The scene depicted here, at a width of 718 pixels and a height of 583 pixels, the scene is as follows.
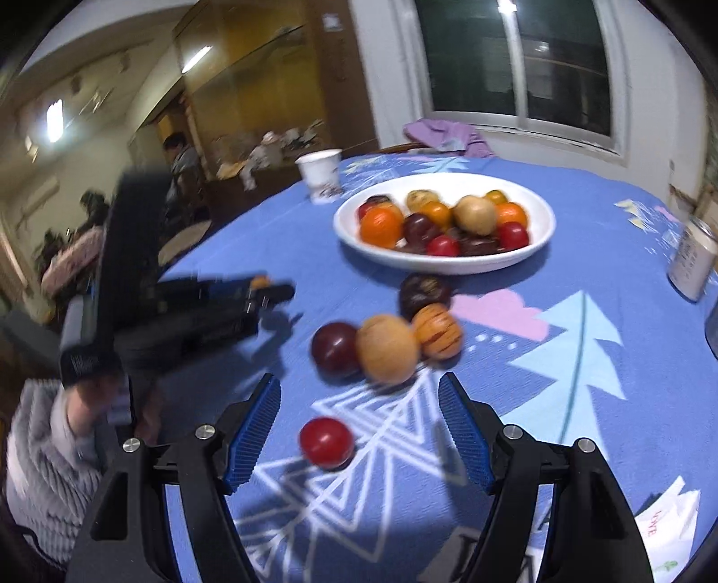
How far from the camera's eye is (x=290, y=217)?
0.428 m

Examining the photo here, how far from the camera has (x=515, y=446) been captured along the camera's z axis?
0.216 feet

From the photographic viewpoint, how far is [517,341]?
182 mm

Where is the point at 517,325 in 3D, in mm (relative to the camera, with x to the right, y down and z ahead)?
(123, 16, 192)

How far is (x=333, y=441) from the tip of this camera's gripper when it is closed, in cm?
3.8

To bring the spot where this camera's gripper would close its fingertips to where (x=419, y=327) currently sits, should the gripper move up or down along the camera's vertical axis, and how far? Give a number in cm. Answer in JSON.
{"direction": "up", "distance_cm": 2.3}

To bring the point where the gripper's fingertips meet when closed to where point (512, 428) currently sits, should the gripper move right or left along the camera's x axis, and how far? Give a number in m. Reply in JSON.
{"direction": "right", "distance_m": 0.048}

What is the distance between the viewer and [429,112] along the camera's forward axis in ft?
4.139

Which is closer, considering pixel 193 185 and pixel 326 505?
pixel 326 505

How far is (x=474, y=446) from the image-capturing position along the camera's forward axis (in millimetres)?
75

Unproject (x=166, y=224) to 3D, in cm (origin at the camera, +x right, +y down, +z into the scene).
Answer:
(-158.6, -66.7, 177.5)

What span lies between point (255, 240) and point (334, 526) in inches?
14.78

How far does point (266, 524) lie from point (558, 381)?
205 mm

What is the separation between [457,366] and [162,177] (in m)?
0.208

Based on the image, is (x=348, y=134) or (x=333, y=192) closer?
(x=333, y=192)

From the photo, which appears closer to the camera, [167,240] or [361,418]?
[361,418]

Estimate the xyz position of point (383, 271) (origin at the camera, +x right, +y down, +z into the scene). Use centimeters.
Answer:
(2.3, -3.4, 27.5)

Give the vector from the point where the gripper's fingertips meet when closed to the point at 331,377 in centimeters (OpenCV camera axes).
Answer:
(-2.2, 1.5, 6.2)

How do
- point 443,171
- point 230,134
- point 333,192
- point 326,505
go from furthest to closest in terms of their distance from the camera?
point 230,134 > point 443,171 > point 333,192 > point 326,505

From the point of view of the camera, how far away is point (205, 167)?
1.648m

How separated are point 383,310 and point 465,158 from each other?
50.0cm

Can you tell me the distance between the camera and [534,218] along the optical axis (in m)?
0.265

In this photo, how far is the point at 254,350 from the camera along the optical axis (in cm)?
22.3

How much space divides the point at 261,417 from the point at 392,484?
0.087 m

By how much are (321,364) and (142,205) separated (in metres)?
0.139

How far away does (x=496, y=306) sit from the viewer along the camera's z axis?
21.2 centimetres

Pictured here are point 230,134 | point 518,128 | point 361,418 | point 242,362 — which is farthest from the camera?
point 230,134
